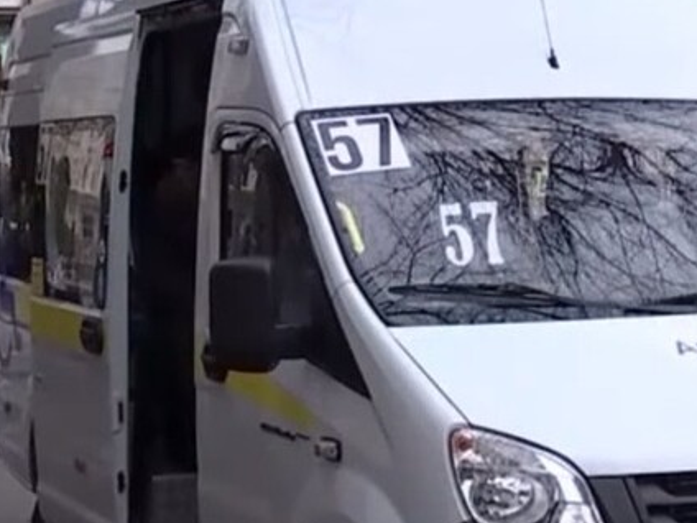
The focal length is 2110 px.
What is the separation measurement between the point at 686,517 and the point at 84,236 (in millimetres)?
3983

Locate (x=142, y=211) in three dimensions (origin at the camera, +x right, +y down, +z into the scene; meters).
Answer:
(-0.79, -0.19, 8.13)

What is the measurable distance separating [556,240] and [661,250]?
32 centimetres

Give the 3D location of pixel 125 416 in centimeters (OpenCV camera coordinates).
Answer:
(-84, 59, 805)

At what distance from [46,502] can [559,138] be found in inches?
154

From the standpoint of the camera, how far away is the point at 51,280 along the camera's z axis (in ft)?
31.0

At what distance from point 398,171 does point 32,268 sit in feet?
12.8

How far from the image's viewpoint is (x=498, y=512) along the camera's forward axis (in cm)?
543

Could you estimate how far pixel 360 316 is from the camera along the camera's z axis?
5.98 meters

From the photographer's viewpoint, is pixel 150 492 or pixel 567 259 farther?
pixel 150 492

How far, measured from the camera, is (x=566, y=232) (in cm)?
637

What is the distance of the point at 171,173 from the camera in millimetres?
8281

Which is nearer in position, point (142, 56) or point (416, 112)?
point (416, 112)

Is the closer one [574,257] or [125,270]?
[574,257]

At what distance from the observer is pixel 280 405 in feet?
21.1

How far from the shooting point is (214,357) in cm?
655

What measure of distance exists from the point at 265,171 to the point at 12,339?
396 centimetres

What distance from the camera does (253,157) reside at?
683 cm

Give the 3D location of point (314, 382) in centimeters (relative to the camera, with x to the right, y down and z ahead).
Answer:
(-10, 35, 618)

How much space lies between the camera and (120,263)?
26.3 feet

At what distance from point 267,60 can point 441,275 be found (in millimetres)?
1041
